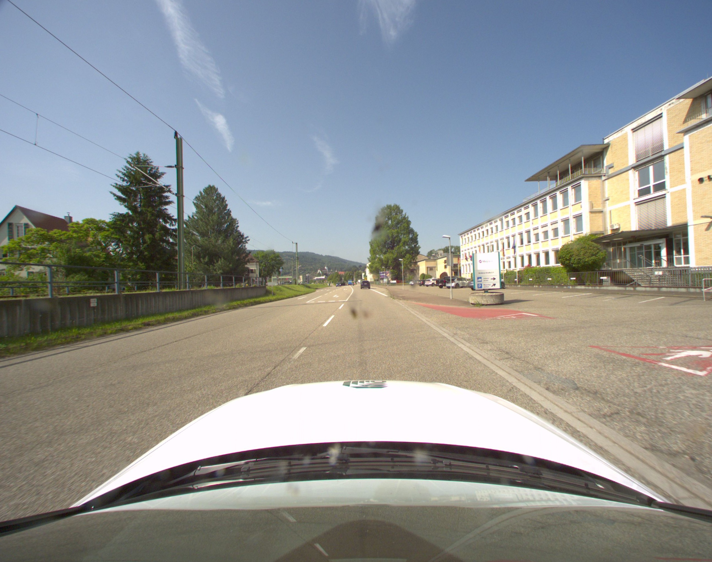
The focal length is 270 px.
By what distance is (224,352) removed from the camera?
6.03 m

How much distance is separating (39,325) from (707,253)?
35.8 m

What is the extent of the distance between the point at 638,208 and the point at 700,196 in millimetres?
6429

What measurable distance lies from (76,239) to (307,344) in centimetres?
3815

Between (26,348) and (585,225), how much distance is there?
39371 millimetres

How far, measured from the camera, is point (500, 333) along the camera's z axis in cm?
723

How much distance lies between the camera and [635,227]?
25459 mm

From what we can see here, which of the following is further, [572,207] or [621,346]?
[572,207]

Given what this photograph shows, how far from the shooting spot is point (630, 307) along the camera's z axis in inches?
431

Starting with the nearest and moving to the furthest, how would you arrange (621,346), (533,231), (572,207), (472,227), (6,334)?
(621,346) < (6,334) < (572,207) < (533,231) < (472,227)

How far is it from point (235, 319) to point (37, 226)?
129 feet

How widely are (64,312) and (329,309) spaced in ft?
32.7

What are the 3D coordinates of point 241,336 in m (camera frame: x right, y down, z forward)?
(-3.48, 1.64, 7.73)

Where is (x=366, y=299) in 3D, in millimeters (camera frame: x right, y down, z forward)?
(488, 1670, 22458)

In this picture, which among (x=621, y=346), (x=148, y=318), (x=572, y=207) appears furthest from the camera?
(x=572, y=207)

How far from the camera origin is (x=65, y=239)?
94.8 feet

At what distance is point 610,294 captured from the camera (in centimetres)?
1768

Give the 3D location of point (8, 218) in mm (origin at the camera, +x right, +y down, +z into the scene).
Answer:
(-40895, -6995, 30885)

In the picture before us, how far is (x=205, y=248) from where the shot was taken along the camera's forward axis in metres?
55.9

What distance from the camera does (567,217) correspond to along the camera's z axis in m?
30.9

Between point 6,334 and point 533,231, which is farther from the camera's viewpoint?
point 533,231

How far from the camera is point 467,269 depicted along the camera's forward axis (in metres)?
60.0

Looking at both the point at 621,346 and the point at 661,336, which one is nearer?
the point at 621,346
